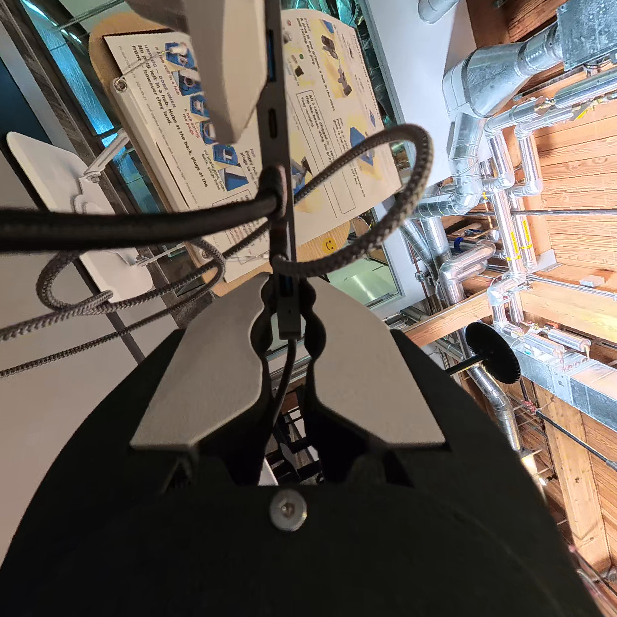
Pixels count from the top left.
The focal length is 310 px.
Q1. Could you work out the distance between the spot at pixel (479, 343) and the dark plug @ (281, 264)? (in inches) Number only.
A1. 87.9

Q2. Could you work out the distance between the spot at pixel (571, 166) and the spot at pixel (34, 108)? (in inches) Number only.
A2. 136.6

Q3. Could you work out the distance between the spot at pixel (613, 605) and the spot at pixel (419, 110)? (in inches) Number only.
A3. 256.5

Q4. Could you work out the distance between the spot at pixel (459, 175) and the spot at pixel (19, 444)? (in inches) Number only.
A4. 119.9

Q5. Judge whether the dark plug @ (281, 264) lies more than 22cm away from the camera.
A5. No

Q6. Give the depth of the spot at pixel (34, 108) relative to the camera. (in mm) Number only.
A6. 387

